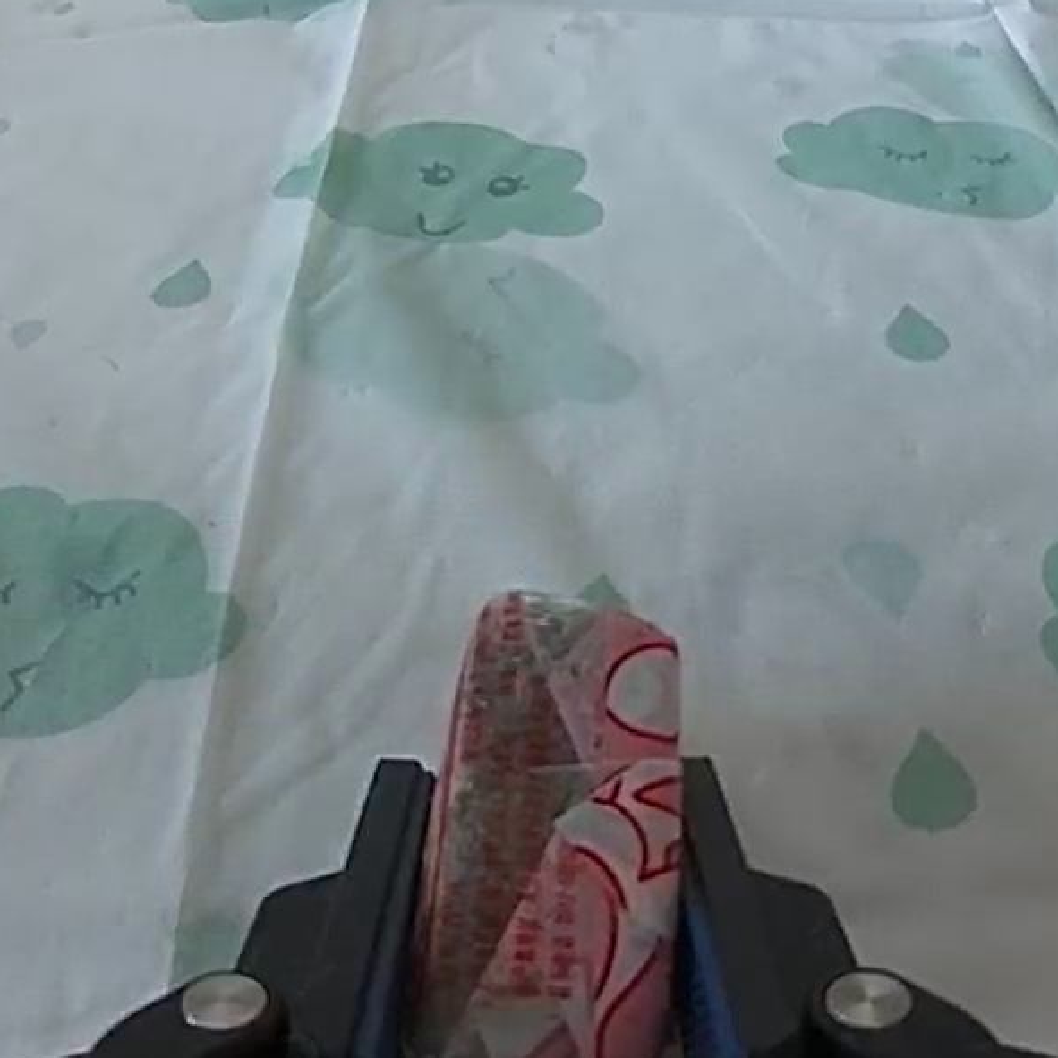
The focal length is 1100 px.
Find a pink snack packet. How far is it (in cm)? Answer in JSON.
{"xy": [550, 901], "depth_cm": 9.1}
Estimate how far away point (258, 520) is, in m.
0.163
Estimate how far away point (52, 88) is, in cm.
25.9
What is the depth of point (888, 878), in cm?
12.4
